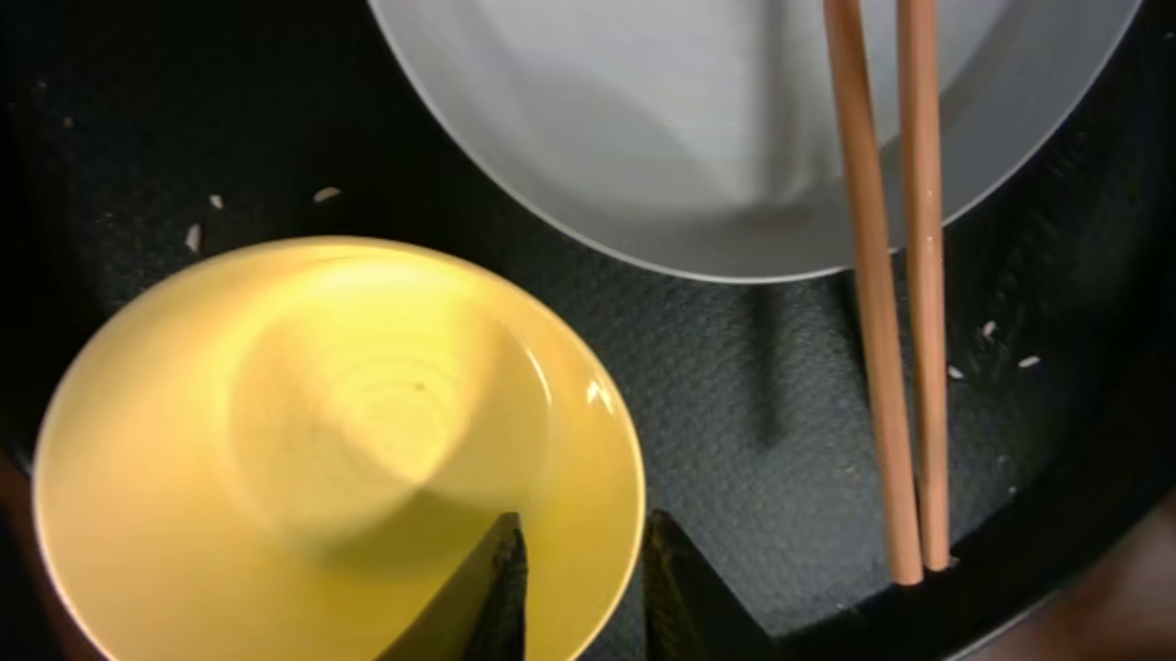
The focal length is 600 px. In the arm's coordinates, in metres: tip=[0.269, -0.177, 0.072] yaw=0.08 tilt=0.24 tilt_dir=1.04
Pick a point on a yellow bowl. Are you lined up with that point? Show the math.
Yellow bowl: at (333, 401)
Where the gripper would land: (549, 388)
Error right in the image ≈ -0.058 m
Error up in the image ≈ -0.003 m
Image right, in the arm's axes = (cos(yaw), sin(yaw)) = (cos(0.08), sin(0.08)) = (0.997, 0.080)
Image up, in the arm's axes = (-sin(yaw), cos(yaw)) = (-0.080, 0.997)
Move = error right * image right + error up * image up = -0.058 * (0.997, 0.080) + (-0.003) * (-0.080, 0.997) = (-0.058, -0.008) m
Target = tip + move = (0.269, -0.177) + (-0.058, -0.008) = (0.211, -0.185) m
Length of the move = sqrt((-0.058)^2 + (-0.008)^2) = 0.059 m
Lined up (within 0.02 m)? 0.059 >= 0.02, so no
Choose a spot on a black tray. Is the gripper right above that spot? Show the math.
Black tray: at (186, 100)
Where the gripper would land: (549, 388)
Error right in the image ≈ -0.085 m
Error up in the image ≈ 0.073 m
Image right, in the arm's axes = (cos(yaw), sin(yaw)) = (cos(0.08), sin(0.08)) = (0.997, 0.080)
Image up, in the arm's axes = (-sin(yaw), cos(yaw)) = (-0.080, 0.997)
Move = error right * image right + error up * image up = -0.085 * (0.997, 0.080) + 0.073 * (-0.080, 0.997) = (-0.091, 0.066) m
Target = tip + move = (0.269, -0.177) + (-0.091, 0.066) = (0.178, -0.111) m
Length of the move = sqrt((-0.091)^2 + 0.066^2) = 0.112 m
Lined up (within 0.02 m)? 0.112 >= 0.02, so no
